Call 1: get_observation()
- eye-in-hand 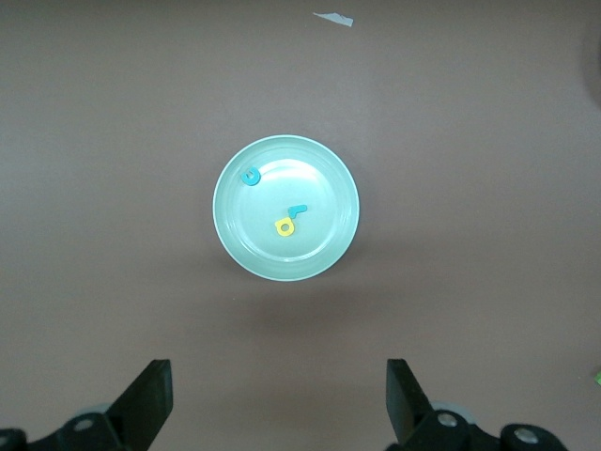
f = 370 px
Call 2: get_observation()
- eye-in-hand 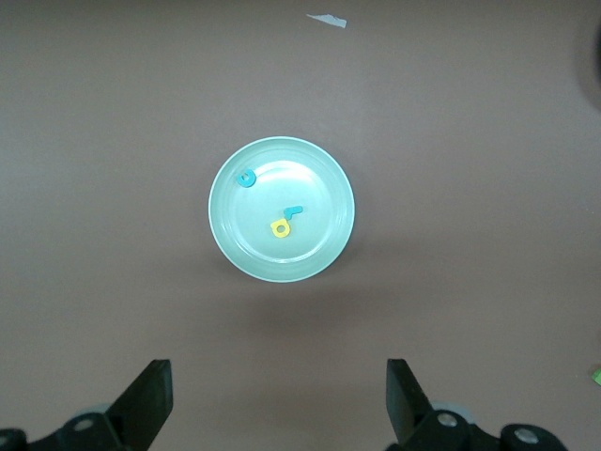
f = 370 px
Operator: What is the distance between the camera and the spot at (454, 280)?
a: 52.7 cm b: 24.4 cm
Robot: a
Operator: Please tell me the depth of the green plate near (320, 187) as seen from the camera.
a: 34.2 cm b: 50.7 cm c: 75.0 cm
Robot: b
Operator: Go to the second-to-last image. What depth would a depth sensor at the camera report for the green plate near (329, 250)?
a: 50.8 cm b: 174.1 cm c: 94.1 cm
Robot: a
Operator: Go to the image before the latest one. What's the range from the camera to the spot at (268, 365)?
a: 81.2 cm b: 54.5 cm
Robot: b
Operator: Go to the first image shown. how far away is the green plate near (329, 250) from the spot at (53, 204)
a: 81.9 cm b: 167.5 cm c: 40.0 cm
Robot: c
